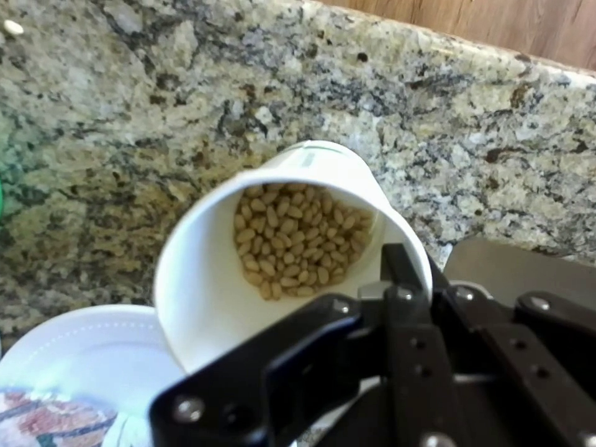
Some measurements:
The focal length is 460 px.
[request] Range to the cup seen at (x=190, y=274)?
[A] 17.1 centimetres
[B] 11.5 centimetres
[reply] A
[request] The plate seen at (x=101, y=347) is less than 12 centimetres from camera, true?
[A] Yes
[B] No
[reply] B
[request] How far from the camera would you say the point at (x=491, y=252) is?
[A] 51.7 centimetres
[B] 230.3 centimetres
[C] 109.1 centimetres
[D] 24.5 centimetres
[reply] D
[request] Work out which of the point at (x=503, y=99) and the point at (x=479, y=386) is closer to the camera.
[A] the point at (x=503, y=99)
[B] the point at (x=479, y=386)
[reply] B
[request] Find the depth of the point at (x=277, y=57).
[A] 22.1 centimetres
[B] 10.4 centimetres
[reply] A
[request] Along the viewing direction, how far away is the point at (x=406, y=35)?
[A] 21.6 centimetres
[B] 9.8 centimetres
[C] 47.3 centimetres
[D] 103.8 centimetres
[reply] A
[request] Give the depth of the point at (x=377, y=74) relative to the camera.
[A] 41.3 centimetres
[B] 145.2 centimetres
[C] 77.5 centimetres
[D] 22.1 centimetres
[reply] D
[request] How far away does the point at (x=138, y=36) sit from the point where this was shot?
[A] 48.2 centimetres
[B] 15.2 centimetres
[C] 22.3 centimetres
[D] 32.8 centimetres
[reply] C
